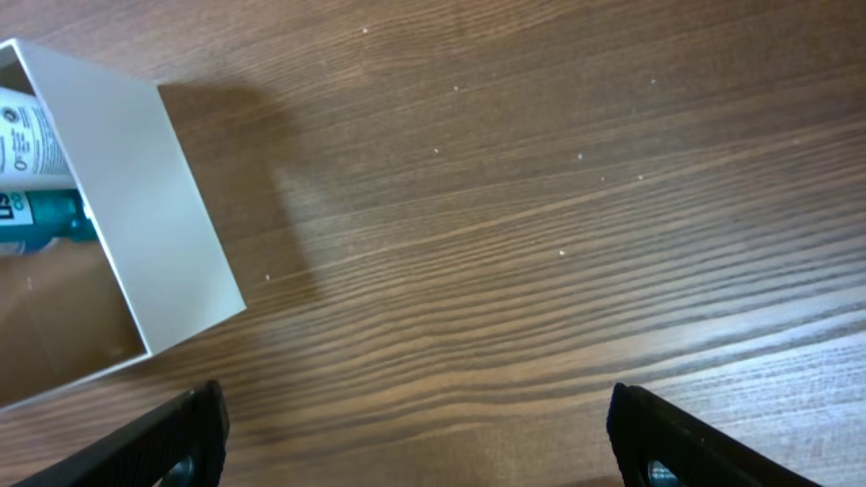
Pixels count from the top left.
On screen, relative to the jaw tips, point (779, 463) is lower.
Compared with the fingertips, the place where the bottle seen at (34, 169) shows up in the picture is higher.
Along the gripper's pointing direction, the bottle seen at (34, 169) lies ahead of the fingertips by 6 in.
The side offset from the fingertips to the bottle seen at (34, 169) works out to 9 in to the left.
